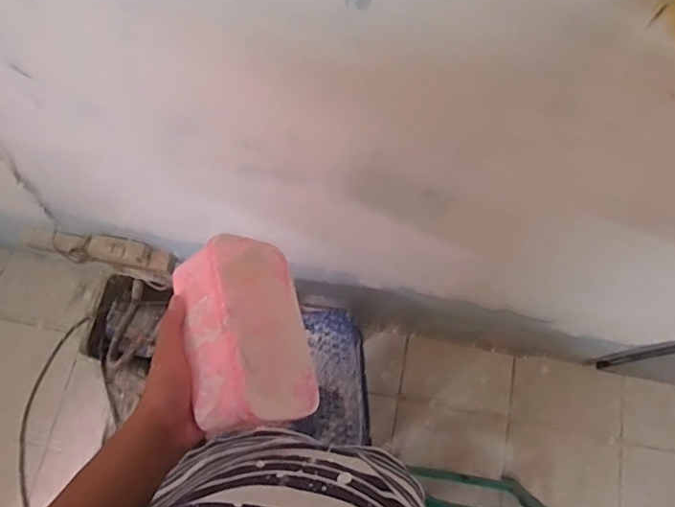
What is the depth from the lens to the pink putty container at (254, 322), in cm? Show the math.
Edges: (228, 234), (260, 426)
Physical span across the view ≈ 19.7 cm
Apparent span = √((260 - 228)² + (426 - 234)²) = 195 px
Focal length ≈ 550 px
Depth = focal length · physical span / apparent span = 550 · 19.7 / 195 = 55.6 cm
